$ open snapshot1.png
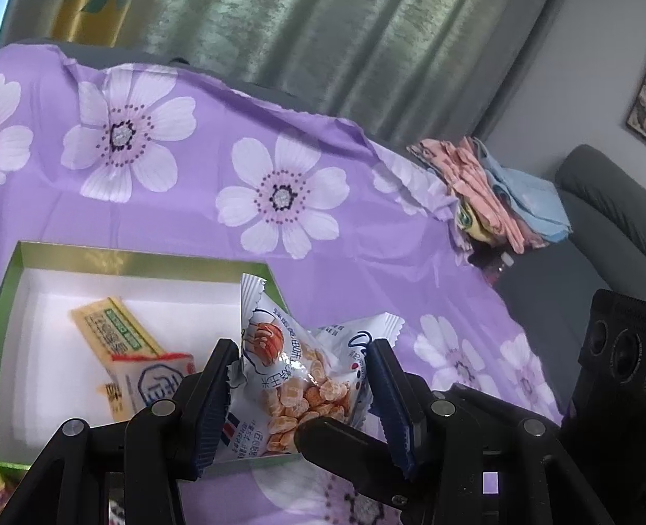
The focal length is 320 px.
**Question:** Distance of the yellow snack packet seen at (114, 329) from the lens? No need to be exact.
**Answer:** The yellow snack packet seen at (114, 329) sits 9 inches from the camera.

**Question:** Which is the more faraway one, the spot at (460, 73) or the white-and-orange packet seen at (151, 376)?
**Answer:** Between the spot at (460, 73) and the white-and-orange packet seen at (151, 376), the more distant from the lens is the spot at (460, 73).

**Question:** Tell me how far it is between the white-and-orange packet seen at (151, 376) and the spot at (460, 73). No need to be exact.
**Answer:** The segment joining the white-and-orange packet seen at (151, 376) and the spot at (460, 73) has a length of 54 inches.

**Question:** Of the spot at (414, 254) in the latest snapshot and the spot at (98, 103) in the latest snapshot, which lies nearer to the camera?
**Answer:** The nearer to the camera, of the spot at (414, 254) in the latest snapshot and the spot at (98, 103) in the latest snapshot, is the spot at (98, 103) in the latest snapshot.

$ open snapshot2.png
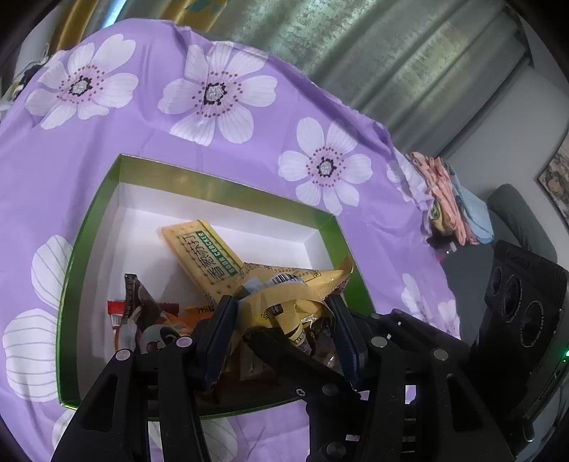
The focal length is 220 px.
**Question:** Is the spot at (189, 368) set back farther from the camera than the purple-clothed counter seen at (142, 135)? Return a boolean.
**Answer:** False

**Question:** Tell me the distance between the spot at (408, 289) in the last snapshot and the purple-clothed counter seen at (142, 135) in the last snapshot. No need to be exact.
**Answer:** The direct distance between the spot at (408, 289) in the last snapshot and the purple-clothed counter seen at (142, 135) in the last snapshot works out to 24 inches.

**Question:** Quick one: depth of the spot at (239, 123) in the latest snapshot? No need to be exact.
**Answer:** The estimated depth of the spot at (239, 123) in the latest snapshot from the camera is 15 inches.

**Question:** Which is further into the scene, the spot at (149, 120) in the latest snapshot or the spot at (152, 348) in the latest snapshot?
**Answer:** From the camera's viewpoint, the farther of the spot at (149, 120) in the latest snapshot and the spot at (152, 348) in the latest snapshot is the spot at (149, 120) in the latest snapshot.

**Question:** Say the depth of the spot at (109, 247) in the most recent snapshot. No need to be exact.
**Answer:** The distance between the camera and the spot at (109, 247) in the most recent snapshot comes out to 6 inches.

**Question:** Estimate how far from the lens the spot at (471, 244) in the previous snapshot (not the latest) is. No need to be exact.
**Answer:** Looking through the camera, the spot at (471, 244) in the previous snapshot (not the latest) is about 32 inches away.

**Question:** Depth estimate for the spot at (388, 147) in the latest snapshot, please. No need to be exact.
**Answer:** The distance between the camera and the spot at (388, 147) in the latest snapshot comes out to 19 inches.

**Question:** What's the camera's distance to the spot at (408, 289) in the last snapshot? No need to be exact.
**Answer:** Seen from the camera, the spot at (408, 289) in the last snapshot lies at a depth of 18 inches.

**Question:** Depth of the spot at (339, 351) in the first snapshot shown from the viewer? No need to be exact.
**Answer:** Relative to the camera, the spot at (339, 351) in the first snapshot shown sits at a depth of 4 inches.

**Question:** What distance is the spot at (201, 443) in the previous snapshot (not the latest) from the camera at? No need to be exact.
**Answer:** The camera is separated from the spot at (201, 443) in the previous snapshot (not the latest) by 3 inches.

